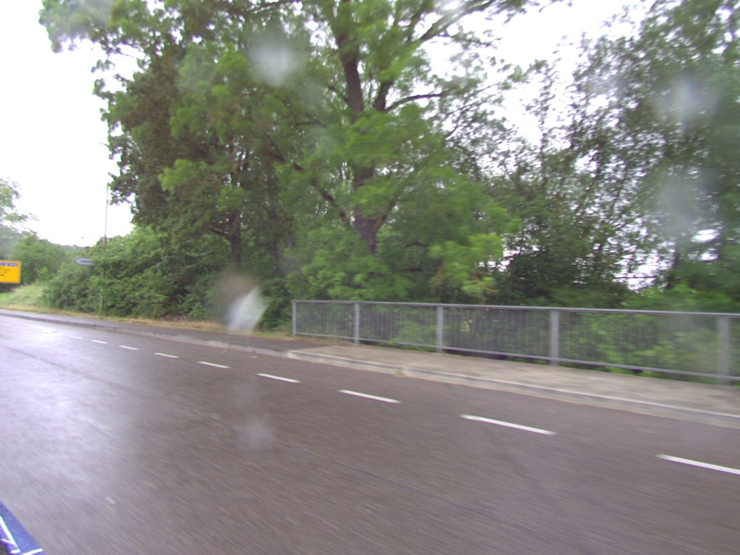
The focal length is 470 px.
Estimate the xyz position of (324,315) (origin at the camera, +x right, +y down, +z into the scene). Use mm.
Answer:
(-1276, 1032, 13256)

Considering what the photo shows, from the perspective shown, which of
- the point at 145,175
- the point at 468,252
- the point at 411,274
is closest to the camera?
the point at 468,252

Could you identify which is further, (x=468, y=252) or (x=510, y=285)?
(x=510, y=285)

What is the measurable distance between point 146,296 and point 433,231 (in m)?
13.2

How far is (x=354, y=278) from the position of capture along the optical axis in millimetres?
12496

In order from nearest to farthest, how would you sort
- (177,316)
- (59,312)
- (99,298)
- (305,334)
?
(305,334) → (177,316) → (99,298) → (59,312)

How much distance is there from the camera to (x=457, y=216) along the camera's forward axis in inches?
560

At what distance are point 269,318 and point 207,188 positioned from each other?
477 centimetres

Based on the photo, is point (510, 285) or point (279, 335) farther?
point (510, 285)

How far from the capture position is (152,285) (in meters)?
19.4

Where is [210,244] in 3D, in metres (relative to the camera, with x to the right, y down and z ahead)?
(-7.46, -1.50, 22.11)

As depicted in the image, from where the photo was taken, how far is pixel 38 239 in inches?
2346

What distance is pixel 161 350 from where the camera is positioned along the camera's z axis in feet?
35.8

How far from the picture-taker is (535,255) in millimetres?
14968

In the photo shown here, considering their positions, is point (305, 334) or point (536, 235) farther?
point (536, 235)

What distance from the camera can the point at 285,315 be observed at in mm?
15113

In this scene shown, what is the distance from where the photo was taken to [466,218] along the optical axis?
46.9ft

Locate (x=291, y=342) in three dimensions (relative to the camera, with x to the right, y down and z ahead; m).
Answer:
(-1.94, 1.55, 11.63)

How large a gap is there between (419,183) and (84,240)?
26266mm

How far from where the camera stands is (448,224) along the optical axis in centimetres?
1281

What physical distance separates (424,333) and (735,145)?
26.1 ft

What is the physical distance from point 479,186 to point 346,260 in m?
4.18

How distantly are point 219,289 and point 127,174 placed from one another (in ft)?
18.9
